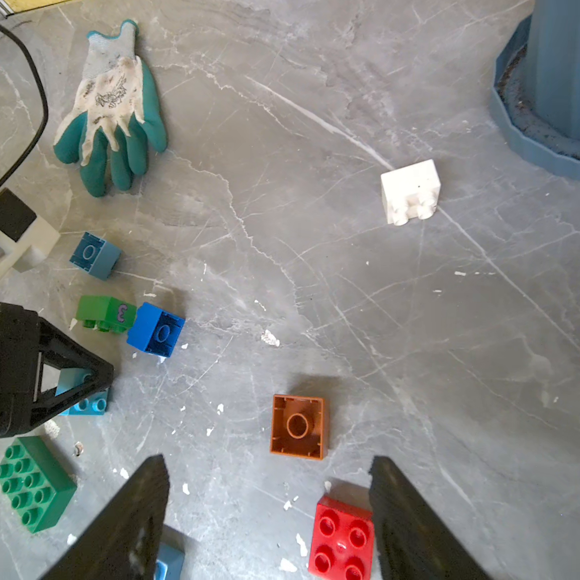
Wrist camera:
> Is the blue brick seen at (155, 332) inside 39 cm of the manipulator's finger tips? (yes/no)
yes
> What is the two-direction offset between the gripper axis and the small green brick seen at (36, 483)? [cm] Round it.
left: 17 cm and down: 15 cm
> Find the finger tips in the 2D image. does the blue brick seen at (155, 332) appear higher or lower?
higher
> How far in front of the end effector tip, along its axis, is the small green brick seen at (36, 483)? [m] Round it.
0.10 m
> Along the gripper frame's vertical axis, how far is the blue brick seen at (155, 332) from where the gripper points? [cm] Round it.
down: 6 cm
